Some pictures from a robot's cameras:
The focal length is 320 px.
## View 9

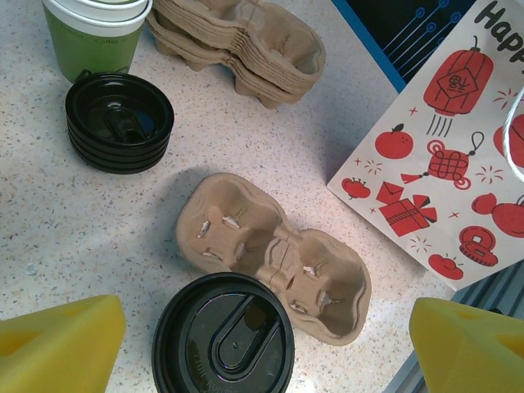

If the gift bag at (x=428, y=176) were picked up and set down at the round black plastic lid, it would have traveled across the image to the left.
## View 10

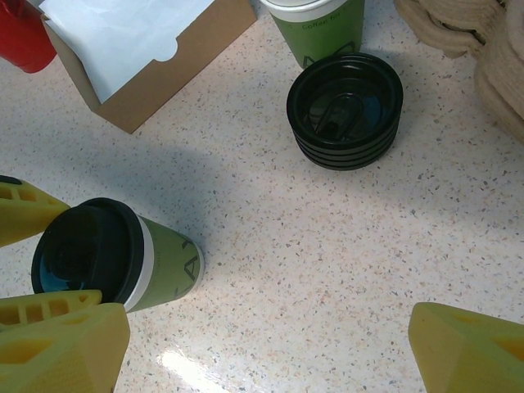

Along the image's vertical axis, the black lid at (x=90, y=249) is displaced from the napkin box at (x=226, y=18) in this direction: down.
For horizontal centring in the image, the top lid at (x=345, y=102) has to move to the left.
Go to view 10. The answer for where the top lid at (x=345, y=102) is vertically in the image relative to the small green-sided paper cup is down.
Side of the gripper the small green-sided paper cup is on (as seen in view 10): right
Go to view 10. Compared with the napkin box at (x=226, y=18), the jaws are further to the right in the image.
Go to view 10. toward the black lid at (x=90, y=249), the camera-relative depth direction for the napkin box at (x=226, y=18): closer
